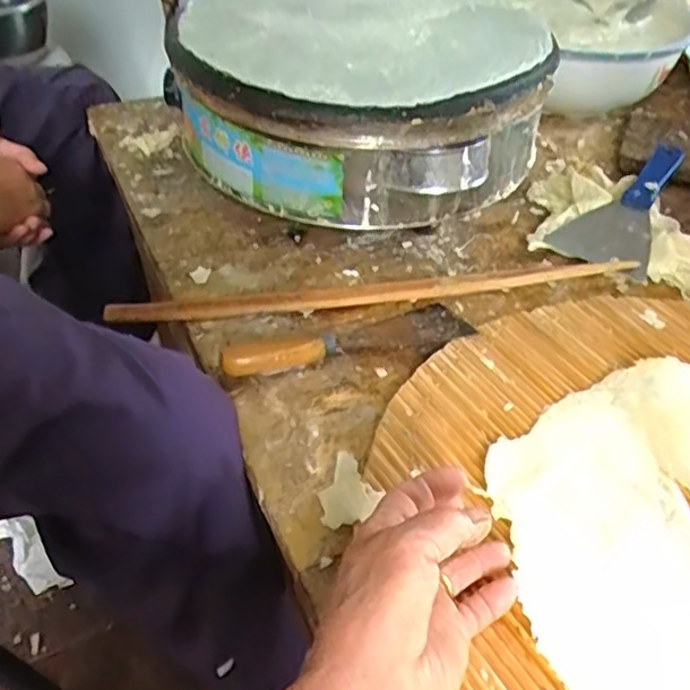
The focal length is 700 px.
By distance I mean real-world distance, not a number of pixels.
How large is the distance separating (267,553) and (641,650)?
267 millimetres

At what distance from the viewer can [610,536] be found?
1.387ft

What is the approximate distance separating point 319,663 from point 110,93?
0.766m

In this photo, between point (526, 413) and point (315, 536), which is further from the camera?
point (526, 413)

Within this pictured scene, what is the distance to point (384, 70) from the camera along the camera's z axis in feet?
1.958

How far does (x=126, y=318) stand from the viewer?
581 millimetres

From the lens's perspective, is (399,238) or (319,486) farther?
(399,238)

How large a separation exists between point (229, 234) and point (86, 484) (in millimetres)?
307

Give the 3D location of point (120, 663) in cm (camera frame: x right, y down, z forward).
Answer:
(-27.7, 39.2, 85.8)

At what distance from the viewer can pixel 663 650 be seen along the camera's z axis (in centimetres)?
37.2

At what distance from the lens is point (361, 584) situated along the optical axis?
301 millimetres

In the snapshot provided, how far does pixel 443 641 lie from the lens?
1.048 ft

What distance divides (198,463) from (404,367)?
7.21 inches

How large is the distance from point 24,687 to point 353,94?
62.2 centimetres

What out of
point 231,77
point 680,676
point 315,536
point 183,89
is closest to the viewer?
point 680,676

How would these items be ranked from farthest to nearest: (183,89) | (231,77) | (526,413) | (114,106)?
(114,106)
(183,89)
(231,77)
(526,413)

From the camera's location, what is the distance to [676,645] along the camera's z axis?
375mm

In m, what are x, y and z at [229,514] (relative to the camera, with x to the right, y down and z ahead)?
(-0.080, 0.117, 0.482)

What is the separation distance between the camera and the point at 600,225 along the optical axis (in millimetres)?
683

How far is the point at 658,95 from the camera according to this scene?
948 mm

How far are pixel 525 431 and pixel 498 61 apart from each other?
0.347m

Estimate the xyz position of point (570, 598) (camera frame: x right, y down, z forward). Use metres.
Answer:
(0.125, 0.141, 0.386)
